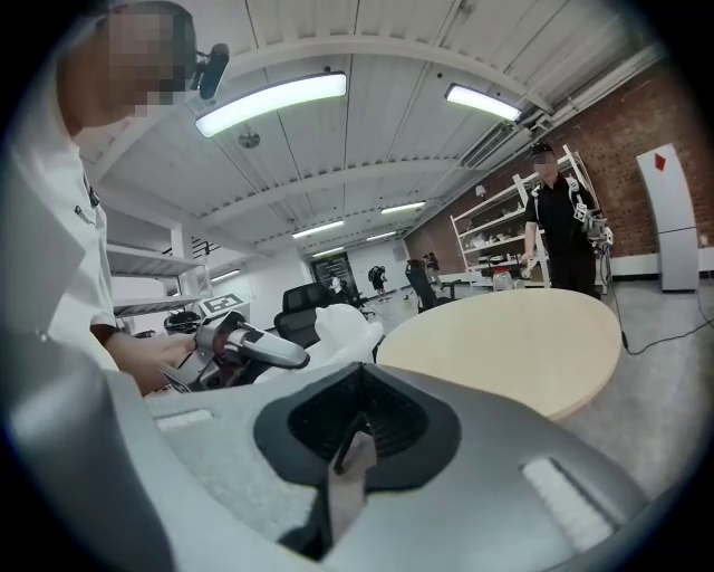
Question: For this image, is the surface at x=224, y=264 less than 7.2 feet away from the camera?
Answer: no

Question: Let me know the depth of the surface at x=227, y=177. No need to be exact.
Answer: 5 feet

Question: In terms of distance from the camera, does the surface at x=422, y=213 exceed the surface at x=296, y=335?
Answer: yes

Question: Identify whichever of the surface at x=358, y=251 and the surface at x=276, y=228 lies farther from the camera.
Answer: the surface at x=358, y=251

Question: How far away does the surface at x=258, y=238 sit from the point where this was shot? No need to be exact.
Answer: 12 feet

